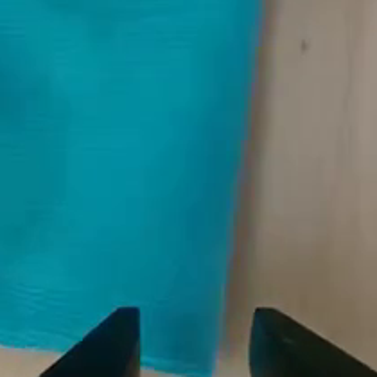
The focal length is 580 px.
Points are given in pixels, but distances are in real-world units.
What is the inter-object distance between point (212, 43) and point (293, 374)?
0.290ft

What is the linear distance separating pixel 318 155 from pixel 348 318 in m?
0.04

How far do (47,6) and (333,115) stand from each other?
8.0 cm

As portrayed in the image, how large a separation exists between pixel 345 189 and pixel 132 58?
6.2 centimetres

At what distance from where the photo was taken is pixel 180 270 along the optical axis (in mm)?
144

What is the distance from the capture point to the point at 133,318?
9.8 cm

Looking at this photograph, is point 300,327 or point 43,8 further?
point 43,8

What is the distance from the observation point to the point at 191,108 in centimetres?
14.5

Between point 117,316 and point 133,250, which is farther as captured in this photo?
point 133,250

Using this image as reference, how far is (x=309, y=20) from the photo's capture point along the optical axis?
14.0 cm

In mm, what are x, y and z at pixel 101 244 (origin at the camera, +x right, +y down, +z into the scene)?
(-23, 15, 151)

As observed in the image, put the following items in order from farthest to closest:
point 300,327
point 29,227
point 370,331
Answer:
point 29,227 > point 370,331 > point 300,327

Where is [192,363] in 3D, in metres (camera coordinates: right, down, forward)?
(0.001, 0.044, 0.142)

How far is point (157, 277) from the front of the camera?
146 mm

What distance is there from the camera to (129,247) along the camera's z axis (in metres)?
0.15

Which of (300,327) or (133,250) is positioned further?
(133,250)

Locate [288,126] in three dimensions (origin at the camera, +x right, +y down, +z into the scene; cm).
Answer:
(2.3, -1.4, 14.1)

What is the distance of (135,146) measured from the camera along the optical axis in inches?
5.87

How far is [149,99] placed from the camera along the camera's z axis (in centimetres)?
14.8

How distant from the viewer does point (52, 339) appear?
155 mm

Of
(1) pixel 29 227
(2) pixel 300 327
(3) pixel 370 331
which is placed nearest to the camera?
(2) pixel 300 327

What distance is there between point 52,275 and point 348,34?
0.10m

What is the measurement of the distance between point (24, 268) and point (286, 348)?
94 millimetres
